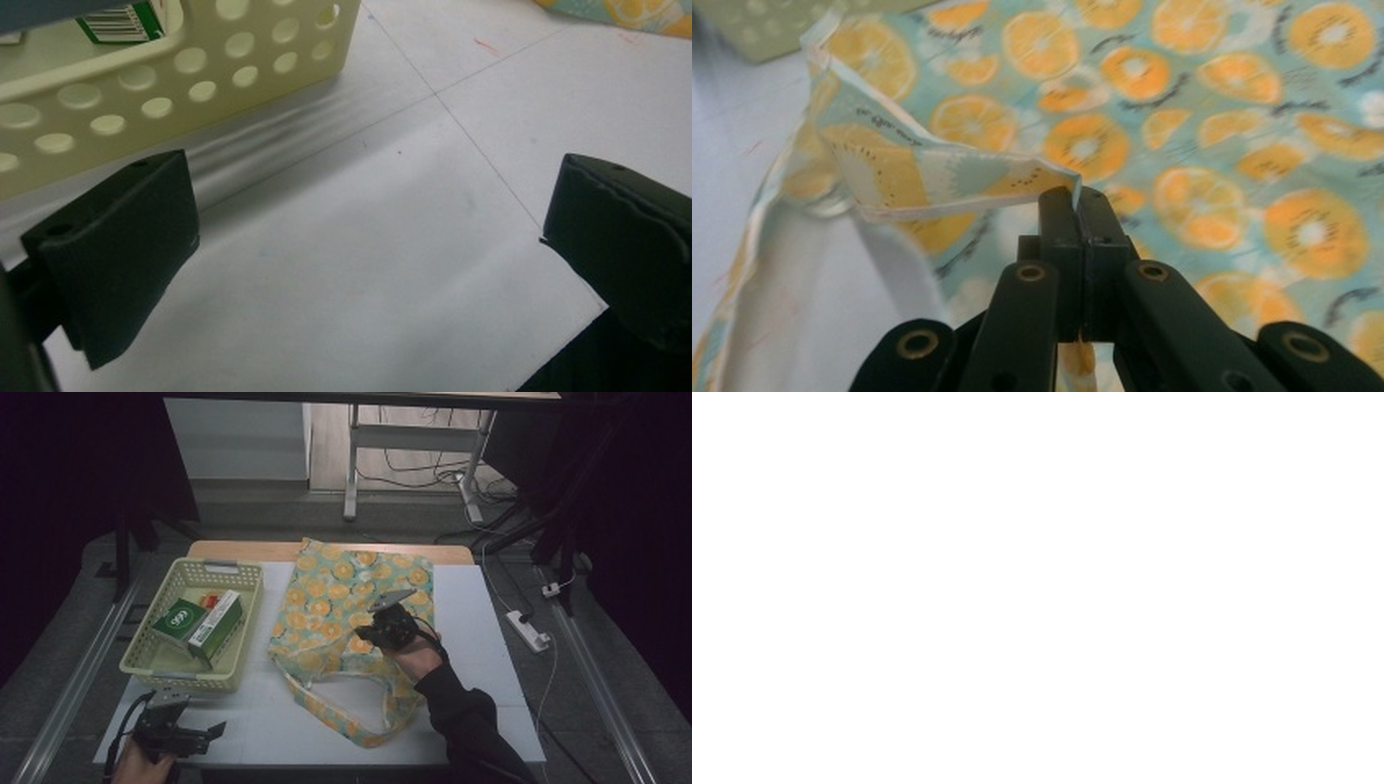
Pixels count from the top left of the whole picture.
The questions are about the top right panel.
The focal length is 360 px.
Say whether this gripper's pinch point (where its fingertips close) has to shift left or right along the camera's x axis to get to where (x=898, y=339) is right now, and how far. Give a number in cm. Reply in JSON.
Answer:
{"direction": "left", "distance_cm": 3.2}

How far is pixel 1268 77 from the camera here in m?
0.227

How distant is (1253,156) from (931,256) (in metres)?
0.185

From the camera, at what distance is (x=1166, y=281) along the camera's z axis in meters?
0.070

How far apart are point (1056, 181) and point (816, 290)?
0.133 metres

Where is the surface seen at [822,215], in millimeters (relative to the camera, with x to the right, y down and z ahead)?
(-115, 10, 190)

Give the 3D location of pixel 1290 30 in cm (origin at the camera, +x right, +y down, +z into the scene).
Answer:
(16.5, -10.8, 22.9)

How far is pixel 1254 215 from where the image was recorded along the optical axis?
0.613 feet

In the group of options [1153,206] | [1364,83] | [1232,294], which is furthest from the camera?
[1364,83]

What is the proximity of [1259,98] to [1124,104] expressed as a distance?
85 mm

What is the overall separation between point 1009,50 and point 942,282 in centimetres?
16.4

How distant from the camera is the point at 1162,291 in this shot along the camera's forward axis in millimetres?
66

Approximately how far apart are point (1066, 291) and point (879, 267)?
13.0 centimetres

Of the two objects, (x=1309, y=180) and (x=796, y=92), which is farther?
(x=796, y=92)

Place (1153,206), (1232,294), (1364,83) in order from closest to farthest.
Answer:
(1232,294) < (1153,206) < (1364,83)

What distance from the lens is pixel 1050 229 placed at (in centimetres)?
8.8

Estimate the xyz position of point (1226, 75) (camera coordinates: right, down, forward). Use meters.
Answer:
(0.122, -0.077, 0.228)

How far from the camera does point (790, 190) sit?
0.627ft

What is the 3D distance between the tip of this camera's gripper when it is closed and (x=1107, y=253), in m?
0.035

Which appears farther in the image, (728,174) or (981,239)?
(728,174)

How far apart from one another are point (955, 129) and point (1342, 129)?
232mm

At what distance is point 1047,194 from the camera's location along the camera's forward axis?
4.73 inches

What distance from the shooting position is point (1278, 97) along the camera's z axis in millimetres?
222

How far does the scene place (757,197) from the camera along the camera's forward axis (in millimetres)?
198

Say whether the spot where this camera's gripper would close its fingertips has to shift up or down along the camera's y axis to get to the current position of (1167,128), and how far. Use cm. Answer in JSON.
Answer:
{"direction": "up", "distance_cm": 4.7}

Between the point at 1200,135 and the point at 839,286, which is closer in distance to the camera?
the point at 839,286

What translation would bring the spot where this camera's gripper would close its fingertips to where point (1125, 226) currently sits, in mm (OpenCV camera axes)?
(37, 10, 73)
